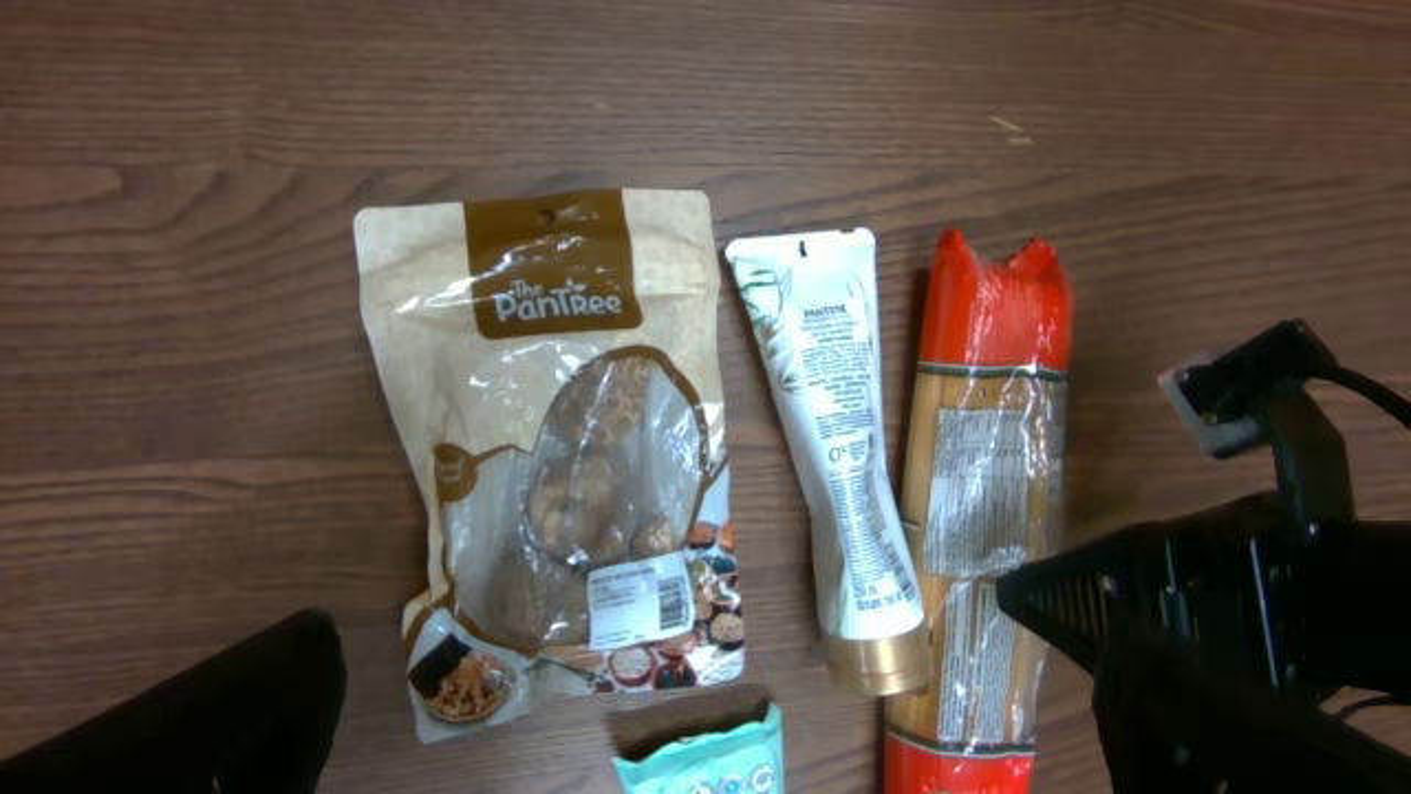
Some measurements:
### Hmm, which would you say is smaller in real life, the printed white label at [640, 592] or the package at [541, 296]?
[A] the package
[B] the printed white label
[B] the printed white label

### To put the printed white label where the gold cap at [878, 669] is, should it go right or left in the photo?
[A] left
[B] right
[B] right

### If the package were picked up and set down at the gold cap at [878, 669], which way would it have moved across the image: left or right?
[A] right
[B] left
[A] right

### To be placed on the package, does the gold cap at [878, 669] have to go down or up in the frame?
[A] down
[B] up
[B] up

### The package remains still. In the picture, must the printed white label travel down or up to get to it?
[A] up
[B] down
[A] up

